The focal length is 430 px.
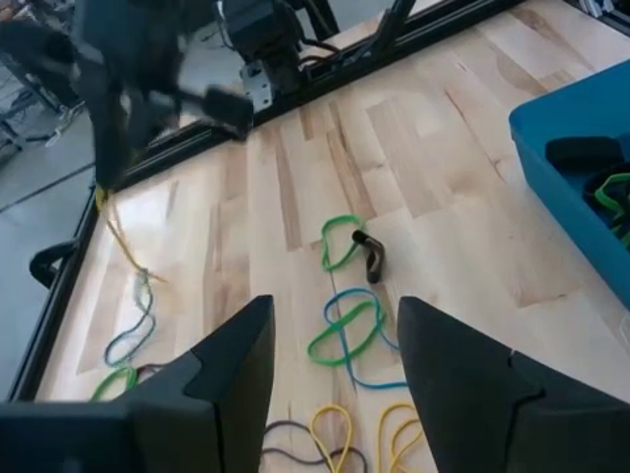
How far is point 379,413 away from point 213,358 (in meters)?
0.264

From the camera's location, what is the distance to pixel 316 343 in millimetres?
361

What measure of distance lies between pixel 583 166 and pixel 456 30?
1.072ft

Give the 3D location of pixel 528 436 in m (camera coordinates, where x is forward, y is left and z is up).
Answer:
(0.057, -0.028, -0.026)

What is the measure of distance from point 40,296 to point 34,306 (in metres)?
0.073

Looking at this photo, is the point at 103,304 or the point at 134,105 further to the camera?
the point at 103,304

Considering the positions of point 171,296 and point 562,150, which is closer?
point 562,150

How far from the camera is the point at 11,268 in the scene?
2649 millimetres

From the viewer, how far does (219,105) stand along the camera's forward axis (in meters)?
0.315

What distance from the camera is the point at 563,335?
11.44 inches

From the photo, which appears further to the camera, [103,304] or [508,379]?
[103,304]

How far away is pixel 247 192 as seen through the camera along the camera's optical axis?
549mm

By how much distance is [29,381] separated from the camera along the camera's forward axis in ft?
1.505

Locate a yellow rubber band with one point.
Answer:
(118,235)

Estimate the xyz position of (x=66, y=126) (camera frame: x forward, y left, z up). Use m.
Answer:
(3.957, 2.382, 1.049)

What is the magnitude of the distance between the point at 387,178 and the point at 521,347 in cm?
22.5

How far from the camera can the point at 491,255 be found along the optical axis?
352mm

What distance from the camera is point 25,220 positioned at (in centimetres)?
301.6
